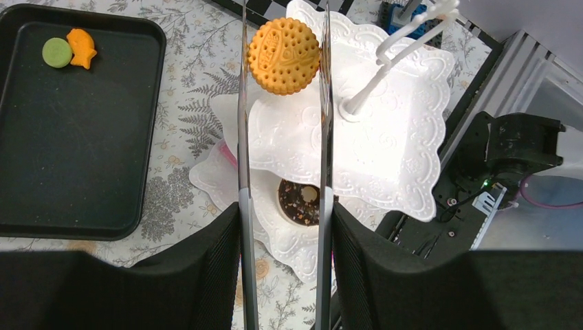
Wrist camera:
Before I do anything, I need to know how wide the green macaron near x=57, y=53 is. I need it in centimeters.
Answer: 4.4 cm
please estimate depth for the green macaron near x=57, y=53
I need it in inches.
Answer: 17.5 in
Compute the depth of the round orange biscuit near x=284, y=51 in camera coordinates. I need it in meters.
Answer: 0.184 m
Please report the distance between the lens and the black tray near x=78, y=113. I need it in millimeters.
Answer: 447 mm
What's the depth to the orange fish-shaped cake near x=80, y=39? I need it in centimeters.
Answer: 44.8 cm
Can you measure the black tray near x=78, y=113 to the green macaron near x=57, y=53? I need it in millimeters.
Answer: 96 mm
